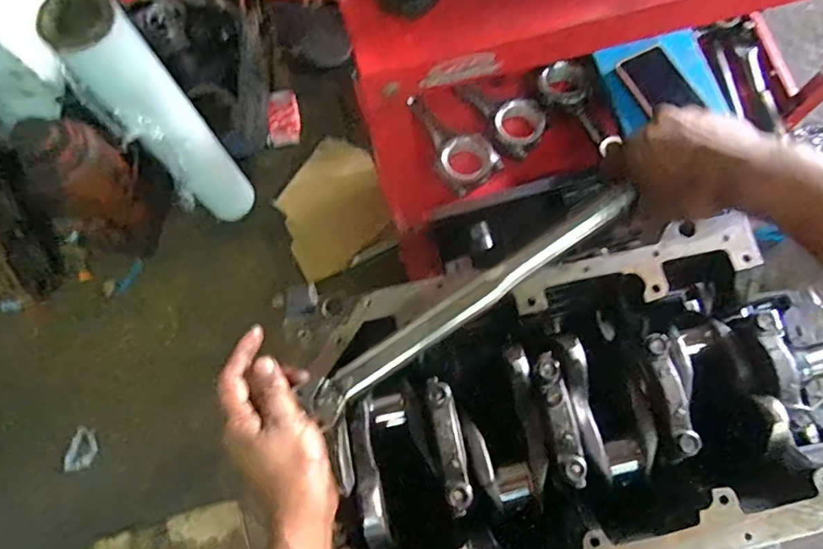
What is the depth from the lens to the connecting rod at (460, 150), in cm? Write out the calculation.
Edge pixels: (413, 96), (483, 184)
Physical size across the view ≈ 16.9 cm
Apparent size = sqrt((483 - 413)^2 + (184 - 96)^2) = 112 px
Focal length ≈ 520 px
Distance = focal length * physical size / apparent size = 520 * 16.9 / 112 = 78.5 cm
